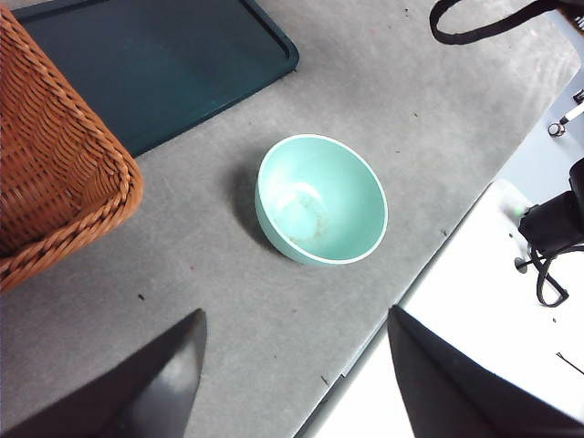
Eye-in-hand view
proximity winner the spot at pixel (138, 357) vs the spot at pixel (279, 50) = spot at pixel (138, 357)
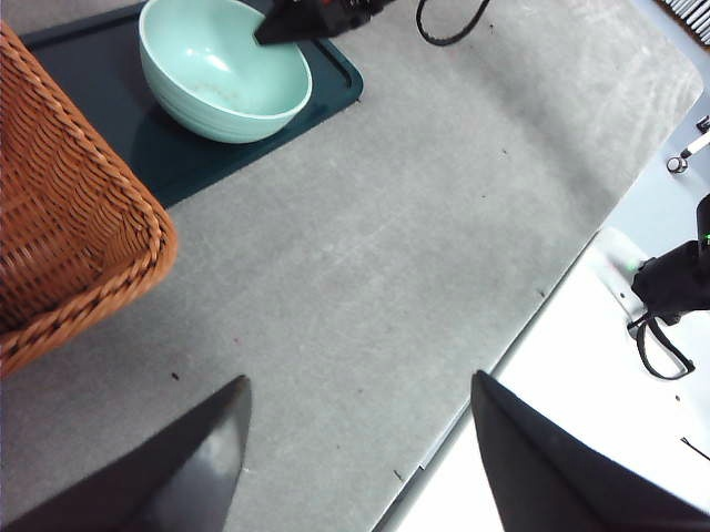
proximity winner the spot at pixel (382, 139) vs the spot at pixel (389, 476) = spot at pixel (389, 476)
